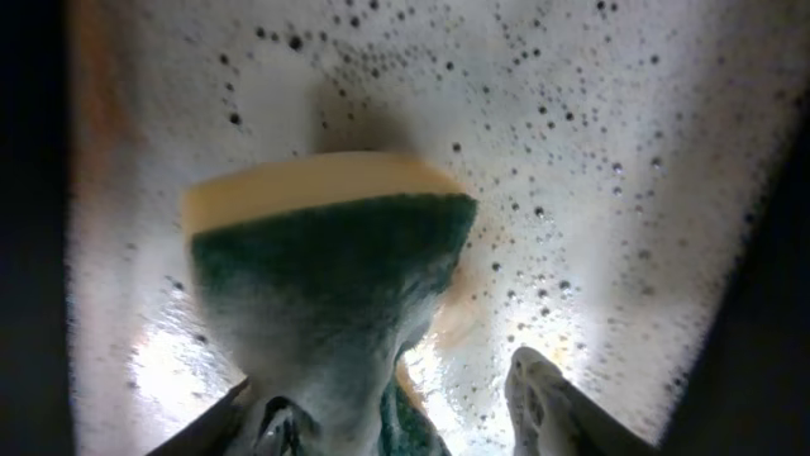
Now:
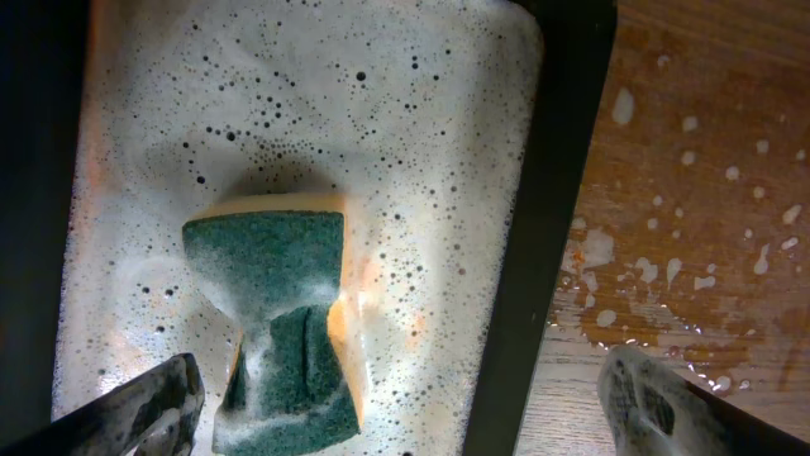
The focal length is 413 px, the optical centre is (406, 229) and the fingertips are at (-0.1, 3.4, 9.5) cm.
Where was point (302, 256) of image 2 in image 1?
[399, 278]
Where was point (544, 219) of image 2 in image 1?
out of view
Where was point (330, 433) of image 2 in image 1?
out of view
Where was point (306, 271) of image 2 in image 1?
[404, 300]
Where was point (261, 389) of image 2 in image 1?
out of view
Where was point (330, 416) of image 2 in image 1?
out of view
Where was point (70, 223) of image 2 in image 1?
[69, 188]
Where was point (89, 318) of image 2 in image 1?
[108, 318]
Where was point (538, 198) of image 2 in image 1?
out of view
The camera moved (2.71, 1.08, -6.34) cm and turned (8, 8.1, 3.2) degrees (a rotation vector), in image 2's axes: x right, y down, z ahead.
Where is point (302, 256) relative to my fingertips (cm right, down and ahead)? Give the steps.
In image 1: (399, 278)
Lens distortion: small
Without the rotation = (399, 278) rotated by (-8, -8.1, -3.2) degrees = (344, 341)
Parallax in y = 341 − 256 = 85 px
Pixels from centre = 341 − 229 = 112 px
Depth = (focal length × move down − pixels from centre × move ahead) ÷ parallax = (413 × 1.08 − 112 × (-6.34)) ÷ 85 = (446.04 − (-710.08)) ÷ 85 = 1156.12 ÷ 85 = 13.6 cm
Right of the camera = (x − centre x) × depth ÷ focal length = (302 − 406) × 13.6 ÷ 413 = -3.4 cm
Down from the camera = (y − centre y) × depth ÷ focal length = (256 − 229) × 13.6 ÷ 413 = 0.9 cm
Offset = (right, down, depth) − fingertips = (-3.4, 0.9, 13.6) − (-0.1, 3.4, 9.5) = (-3.3, -2.5, 4.1) cm
If I closed now, would that point be between the fingertips? no
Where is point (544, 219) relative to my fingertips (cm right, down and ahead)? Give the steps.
In image 1: out of view, so can't triangulate
Estimated depth ≈ 15.7 cm
Right of the camera = (x − centre x) × depth ÷ focal length = (544 − 406) × 15.7 ÷ 413 = 5.2 cm
Down from the camera = (y − centre y) × depth ÷ focal length = (219 − 229) × 15.7 ÷ 413 = -0.4 cm
Offset = (right, down, depth) − fingertips = (5.2, -0.4, 15.7) − (-0.1, 3.4, 9.5) = (5.3, -3.8, 6.2) cm
If I closed now, would that point be between the fingertips? no
